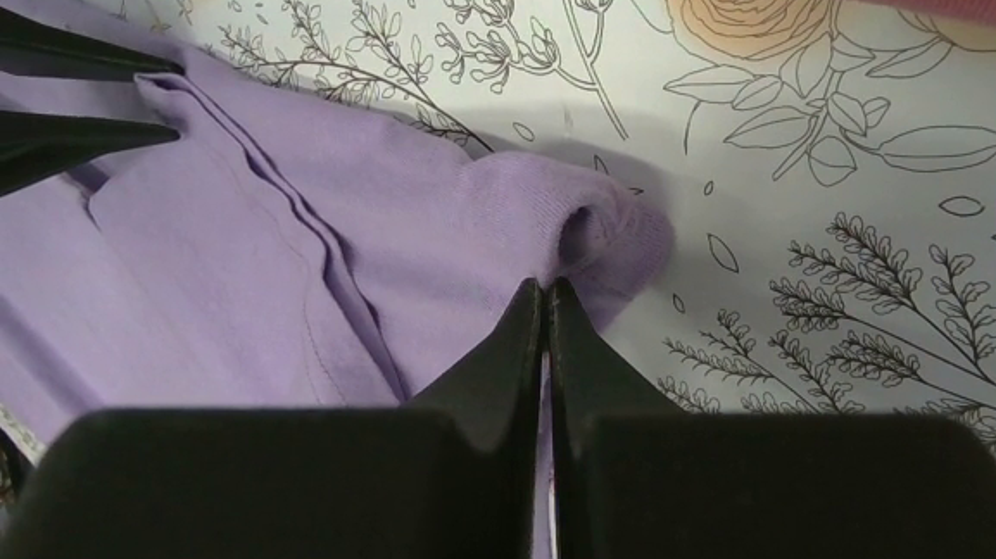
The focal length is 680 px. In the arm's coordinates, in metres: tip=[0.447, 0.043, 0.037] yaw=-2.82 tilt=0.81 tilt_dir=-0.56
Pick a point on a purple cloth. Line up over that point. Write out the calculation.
Purple cloth: pixel (313, 251)
Spot straight below the gripper: (600, 261)
Error right in the image ≈ -0.100 m
Error up in the image ≈ -0.014 m
Image right, in the arm's axes = (cos(yaw), sin(yaw)) = (cos(-2.82), sin(-2.82)) = (-0.949, -0.316)
Image up, in the arm's axes = (-sin(yaw), cos(yaw)) = (0.316, -0.949)
Move = error right × image right + error up × image up = -0.100 × (-0.949, -0.316) + (-0.014) × (0.316, -0.949) = (0.090, 0.045) m
Goal = tip + move = (0.447, 0.043) + (0.090, 0.045) = (0.537, 0.088) m
Length of the move = √(0.090² + 0.045²) = 0.101 m
Lined up to begin with (within 0.02 m)? 0.101 ≥ 0.02, so no
